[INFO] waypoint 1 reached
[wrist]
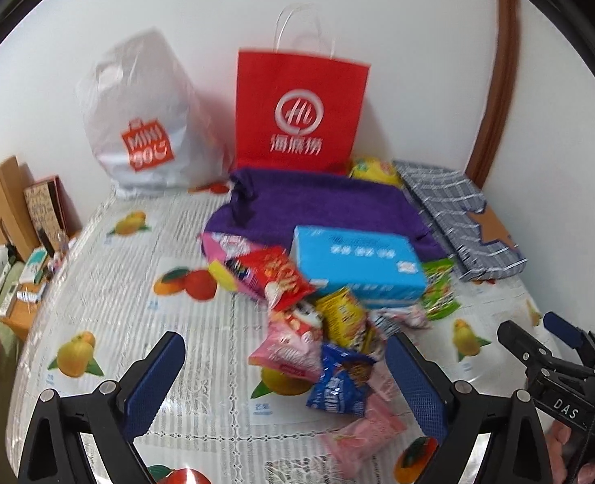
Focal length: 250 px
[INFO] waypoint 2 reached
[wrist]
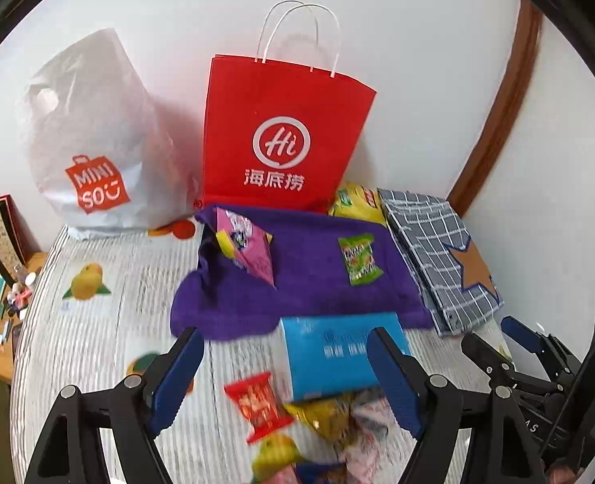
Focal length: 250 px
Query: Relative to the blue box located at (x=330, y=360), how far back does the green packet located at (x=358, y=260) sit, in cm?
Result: 15.4
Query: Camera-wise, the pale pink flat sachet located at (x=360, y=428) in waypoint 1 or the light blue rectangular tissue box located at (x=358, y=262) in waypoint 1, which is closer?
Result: pale pink flat sachet
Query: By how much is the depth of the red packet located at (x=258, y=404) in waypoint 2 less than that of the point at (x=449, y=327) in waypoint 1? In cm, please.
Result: 7.3
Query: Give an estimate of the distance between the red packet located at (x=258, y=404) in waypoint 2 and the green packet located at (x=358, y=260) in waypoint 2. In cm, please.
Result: 25.8
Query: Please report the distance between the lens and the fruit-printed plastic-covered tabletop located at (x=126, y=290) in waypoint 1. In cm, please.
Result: 26.0
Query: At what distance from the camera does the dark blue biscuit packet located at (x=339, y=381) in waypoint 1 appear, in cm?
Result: 18.9
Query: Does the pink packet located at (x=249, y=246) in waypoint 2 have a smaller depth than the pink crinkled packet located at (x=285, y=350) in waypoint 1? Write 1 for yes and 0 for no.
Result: 0
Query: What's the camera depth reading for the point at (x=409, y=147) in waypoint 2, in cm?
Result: 53.6
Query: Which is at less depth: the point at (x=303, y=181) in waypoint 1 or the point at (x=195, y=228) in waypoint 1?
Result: point at (x=195, y=228) in waypoint 1
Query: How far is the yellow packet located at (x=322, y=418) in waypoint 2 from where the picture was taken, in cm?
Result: 19.8
